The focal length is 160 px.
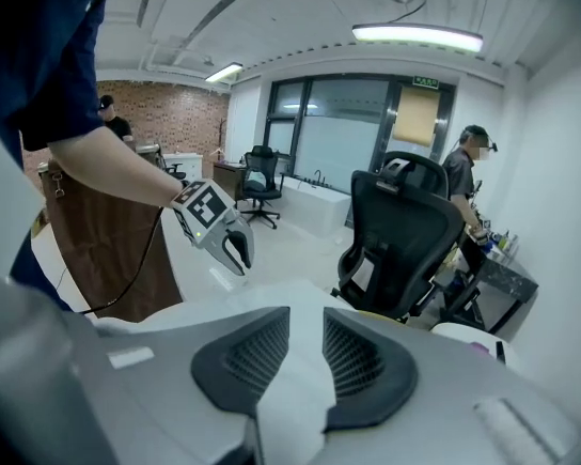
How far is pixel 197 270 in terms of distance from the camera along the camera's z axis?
4.757 feet

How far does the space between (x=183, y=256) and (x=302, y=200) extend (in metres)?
1.68

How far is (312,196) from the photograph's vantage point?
220.0 centimetres

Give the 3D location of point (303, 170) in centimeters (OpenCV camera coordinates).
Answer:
(25.2, -123.6, 306.8)

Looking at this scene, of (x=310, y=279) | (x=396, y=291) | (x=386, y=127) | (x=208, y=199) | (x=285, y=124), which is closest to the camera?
(x=208, y=199)

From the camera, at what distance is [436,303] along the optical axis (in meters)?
1.13

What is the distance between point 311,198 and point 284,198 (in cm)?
48.0

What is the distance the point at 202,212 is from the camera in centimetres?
23.7

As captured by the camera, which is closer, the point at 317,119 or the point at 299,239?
the point at 299,239

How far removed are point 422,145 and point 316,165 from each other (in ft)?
5.95

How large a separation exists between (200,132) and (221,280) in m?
3.90

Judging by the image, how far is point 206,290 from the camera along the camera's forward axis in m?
1.28

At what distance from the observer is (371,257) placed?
667 mm

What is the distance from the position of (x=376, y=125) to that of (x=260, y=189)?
6.719 feet

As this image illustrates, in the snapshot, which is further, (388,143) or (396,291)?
(388,143)

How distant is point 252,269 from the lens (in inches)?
61.52

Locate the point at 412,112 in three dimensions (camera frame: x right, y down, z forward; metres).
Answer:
(1.717, -1.737, 1.588)

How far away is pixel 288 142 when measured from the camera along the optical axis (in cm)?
312.2

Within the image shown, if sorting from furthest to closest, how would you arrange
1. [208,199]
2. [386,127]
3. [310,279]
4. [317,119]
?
1. [317,119]
2. [386,127]
3. [310,279]
4. [208,199]

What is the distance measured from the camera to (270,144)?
11.357 feet

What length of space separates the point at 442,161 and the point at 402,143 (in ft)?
2.13

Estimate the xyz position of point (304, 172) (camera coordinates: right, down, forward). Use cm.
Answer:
(27.3, -118.8, 306.0)

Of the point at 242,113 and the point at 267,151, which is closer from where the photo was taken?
the point at 267,151
